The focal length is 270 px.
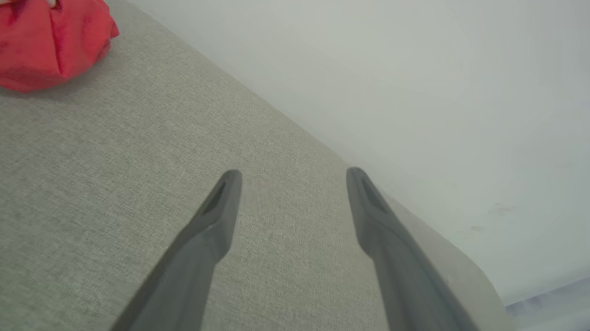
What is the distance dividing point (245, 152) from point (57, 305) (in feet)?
0.663

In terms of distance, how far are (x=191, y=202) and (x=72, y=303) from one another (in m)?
0.099

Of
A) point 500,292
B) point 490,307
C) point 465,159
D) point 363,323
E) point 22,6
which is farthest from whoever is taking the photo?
point 500,292

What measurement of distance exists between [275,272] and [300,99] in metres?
0.479

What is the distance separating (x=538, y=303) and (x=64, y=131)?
5.025ft

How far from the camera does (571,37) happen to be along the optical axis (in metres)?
0.488

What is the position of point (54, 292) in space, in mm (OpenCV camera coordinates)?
(-131, 70, 144)

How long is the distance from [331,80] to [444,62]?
246 millimetres

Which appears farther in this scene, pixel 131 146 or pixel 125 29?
pixel 125 29

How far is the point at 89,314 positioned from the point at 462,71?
69.4cm

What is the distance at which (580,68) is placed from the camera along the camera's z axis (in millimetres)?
517

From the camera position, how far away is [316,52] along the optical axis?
1.878ft

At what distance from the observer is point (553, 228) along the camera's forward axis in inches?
30.75

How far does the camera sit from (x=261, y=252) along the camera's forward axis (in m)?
0.238

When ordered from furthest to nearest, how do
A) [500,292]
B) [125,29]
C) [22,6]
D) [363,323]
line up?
[500,292], [125,29], [363,323], [22,6]

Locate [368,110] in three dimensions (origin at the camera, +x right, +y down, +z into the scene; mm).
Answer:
(176, -134, 633)

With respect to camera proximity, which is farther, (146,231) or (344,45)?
(344,45)

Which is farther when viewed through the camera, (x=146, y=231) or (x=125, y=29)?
(x=125, y=29)

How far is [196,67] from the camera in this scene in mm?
371

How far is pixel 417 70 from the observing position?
56.6cm

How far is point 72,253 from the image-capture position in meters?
0.158

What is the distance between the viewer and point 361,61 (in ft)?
1.874

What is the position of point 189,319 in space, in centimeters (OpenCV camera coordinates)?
(-2.6, 3.8, 6.5)
